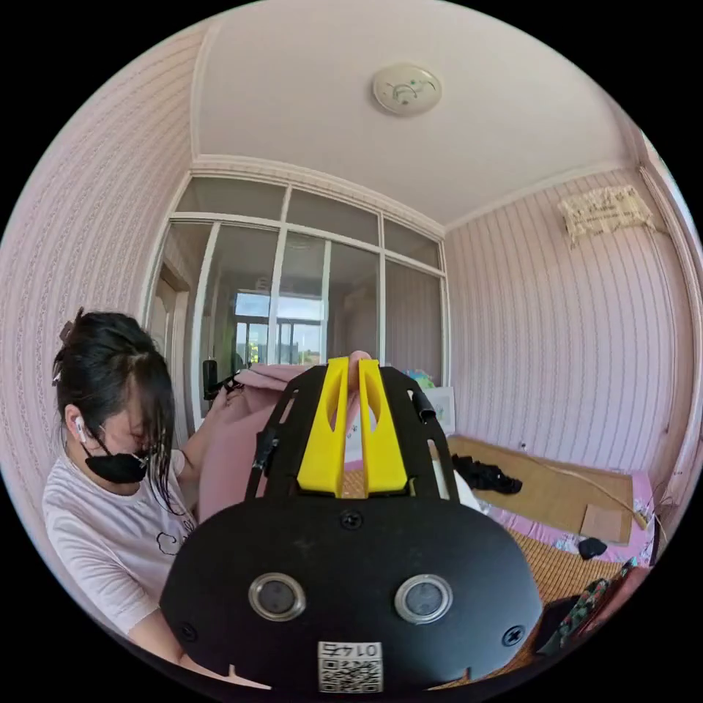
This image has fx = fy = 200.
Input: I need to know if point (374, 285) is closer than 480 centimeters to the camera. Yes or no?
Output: yes
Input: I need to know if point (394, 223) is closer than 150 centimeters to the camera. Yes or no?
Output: no
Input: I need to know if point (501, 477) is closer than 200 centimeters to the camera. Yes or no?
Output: yes
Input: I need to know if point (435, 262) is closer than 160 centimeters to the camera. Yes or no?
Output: no
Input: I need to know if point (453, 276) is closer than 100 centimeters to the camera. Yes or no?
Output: no
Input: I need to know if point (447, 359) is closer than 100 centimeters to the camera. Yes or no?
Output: no
